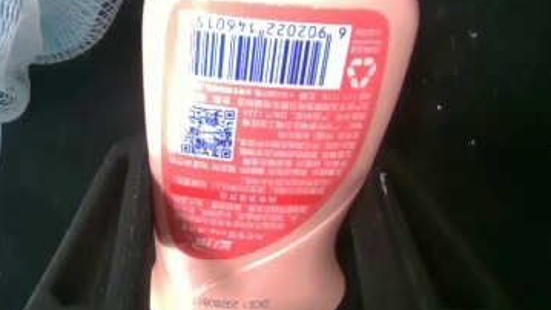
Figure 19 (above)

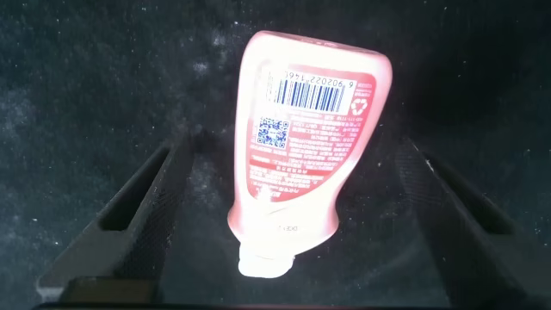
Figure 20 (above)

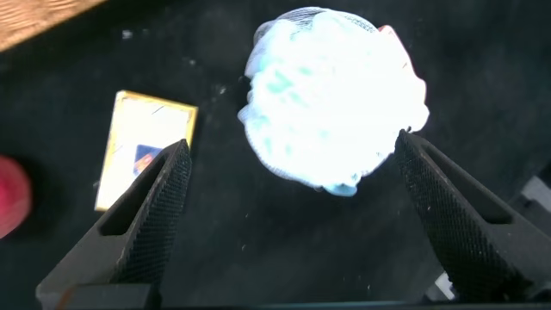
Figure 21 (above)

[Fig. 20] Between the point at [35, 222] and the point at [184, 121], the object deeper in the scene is the point at [35, 222].
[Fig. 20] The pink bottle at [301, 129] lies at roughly 9 centimetres from the camera.
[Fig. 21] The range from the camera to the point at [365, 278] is 33 centimetres.
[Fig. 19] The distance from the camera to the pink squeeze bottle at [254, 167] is 10 centimetres.
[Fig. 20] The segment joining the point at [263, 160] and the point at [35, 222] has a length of 14 centimetres.
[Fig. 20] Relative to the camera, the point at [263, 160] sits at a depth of 10 centimetres.
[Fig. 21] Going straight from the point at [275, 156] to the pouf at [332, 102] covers 6 centimetres.
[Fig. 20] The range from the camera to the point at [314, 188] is 10 centimetres.
